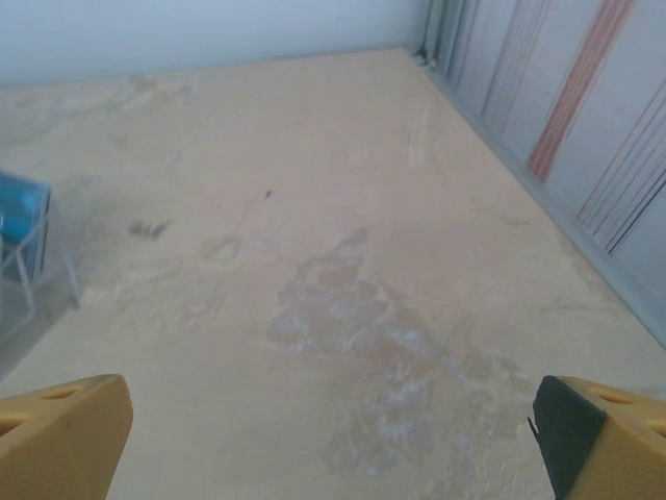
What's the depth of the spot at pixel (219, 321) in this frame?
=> Roughly 26.6 centimeters.
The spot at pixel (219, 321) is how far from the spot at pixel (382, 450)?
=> About 12.7 centimeters, straight-line.
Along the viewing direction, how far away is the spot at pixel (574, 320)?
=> I'd estimate 27.1 centimeters.
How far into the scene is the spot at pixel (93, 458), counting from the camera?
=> It's 8.1 centimeters away.
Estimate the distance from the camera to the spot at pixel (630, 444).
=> It's about 6.6 centimeters away.
